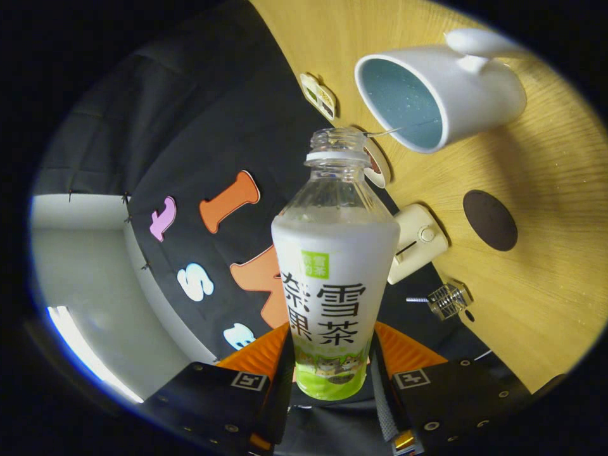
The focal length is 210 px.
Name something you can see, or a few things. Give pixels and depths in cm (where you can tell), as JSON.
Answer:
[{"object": "knob", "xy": [427, 233], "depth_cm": 33.0}, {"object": "clear plastic bottle", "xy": [334, 266]}, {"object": "white cup", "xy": [437, 91]}, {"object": "round dark brown coaster", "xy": [490, 220], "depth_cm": 18.0}, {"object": "wooden table", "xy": [553, 253]}]

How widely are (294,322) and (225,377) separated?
0.168 ft

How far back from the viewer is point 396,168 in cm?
37.9

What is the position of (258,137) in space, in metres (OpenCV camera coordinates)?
(-0.189, -0.402, 0.729)

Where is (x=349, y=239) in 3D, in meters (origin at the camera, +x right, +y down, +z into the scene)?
(0.016, 0.005, 0.072)

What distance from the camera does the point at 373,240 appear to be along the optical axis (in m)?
0.074

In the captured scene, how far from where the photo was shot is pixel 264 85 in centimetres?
70.8

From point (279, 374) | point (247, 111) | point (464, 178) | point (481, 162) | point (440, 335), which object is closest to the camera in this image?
point (279, 374)

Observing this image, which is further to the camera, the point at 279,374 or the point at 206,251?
the point at 206,251

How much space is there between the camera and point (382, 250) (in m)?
0.078

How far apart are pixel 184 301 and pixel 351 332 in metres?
1.215

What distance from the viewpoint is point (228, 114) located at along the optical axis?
76.3cm

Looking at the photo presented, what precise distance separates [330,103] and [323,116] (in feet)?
0.901

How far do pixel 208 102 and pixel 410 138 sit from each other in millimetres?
1138

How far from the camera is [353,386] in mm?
104

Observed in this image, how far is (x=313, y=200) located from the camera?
0.085 meters

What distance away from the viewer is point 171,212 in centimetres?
90.7

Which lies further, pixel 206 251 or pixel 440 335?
pixel 206 251
